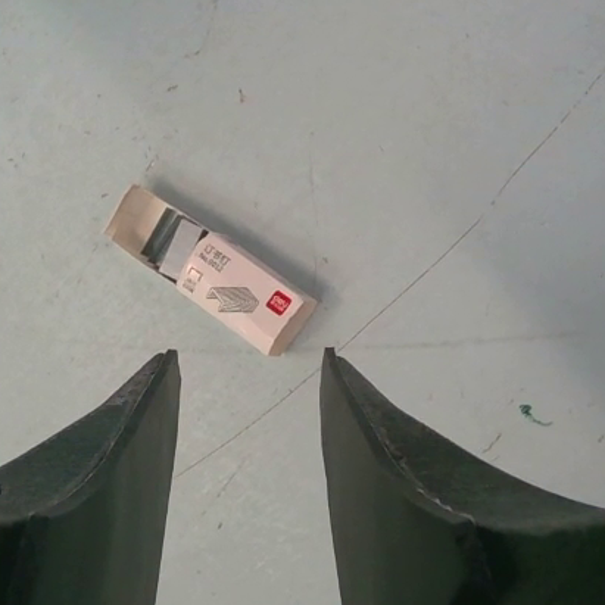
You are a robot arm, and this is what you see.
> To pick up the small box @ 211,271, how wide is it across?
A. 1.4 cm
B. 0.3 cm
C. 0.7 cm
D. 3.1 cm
D.
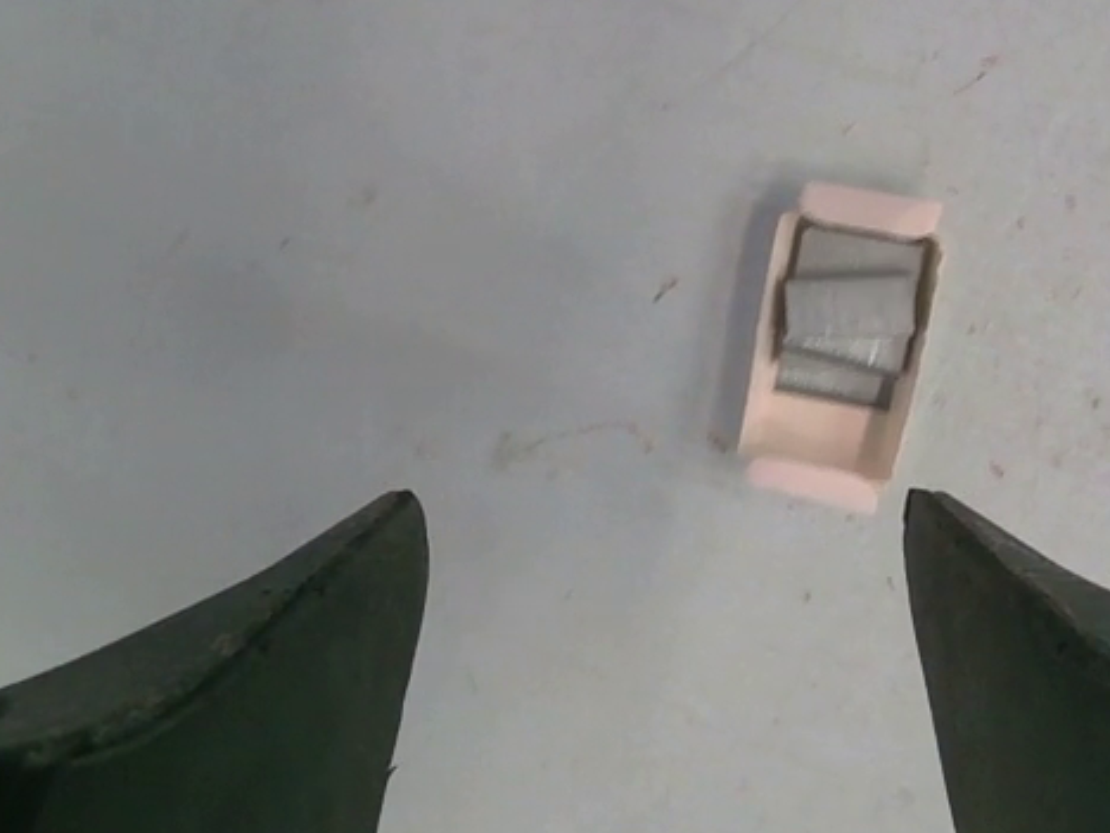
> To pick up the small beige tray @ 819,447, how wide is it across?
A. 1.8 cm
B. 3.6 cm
B.
